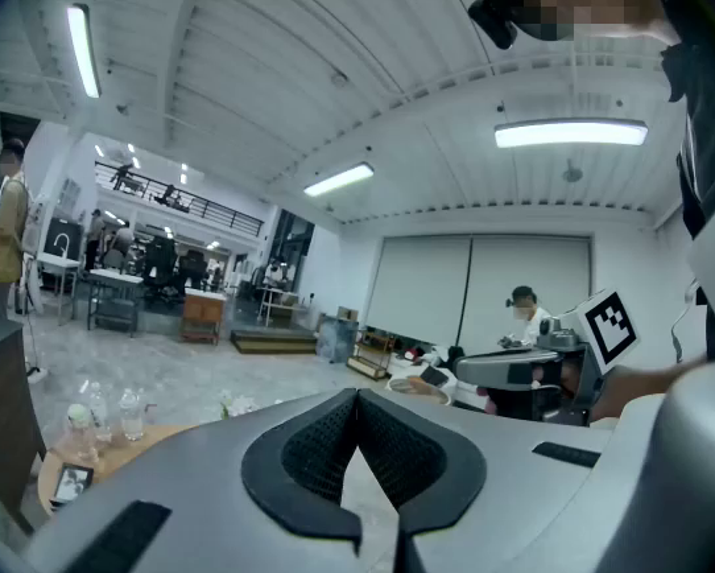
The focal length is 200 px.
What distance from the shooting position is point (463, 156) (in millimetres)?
1834

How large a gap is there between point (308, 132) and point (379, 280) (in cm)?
268.4

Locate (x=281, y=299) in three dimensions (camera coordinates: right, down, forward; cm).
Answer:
(-166.2, 27.2, 420.5)

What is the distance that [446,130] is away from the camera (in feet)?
5.12

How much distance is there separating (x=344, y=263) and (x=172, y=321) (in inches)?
130.80

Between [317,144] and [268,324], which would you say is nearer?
[317,144]

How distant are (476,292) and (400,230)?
171.8 cm

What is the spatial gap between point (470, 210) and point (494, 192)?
563 mm

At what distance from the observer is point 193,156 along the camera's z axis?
89.71 inches

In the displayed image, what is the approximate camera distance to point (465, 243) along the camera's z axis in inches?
117.12

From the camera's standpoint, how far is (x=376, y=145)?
6.595 ft

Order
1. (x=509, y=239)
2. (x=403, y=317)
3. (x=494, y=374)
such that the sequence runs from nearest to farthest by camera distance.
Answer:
(x=494, y=374) → (x=509, y=239) → (x=403, y=317)

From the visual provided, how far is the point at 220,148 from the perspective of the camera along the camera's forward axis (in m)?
2.24

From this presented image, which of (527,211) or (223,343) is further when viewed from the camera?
(223,343)

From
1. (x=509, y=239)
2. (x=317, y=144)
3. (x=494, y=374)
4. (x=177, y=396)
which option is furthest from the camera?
(x=509, y=239)

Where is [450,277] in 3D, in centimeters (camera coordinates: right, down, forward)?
(147.9, -14.0, 302.6)

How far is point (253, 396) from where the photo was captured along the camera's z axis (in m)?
1.66

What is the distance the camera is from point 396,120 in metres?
1.55

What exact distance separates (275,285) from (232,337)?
1.45 meters

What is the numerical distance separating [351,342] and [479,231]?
9.144 ft

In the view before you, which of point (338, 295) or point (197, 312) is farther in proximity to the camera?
point (338, 295)

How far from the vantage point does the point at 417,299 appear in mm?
3290

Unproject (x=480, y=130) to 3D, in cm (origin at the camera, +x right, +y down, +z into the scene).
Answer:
(115.3, -146.0, 142.2)
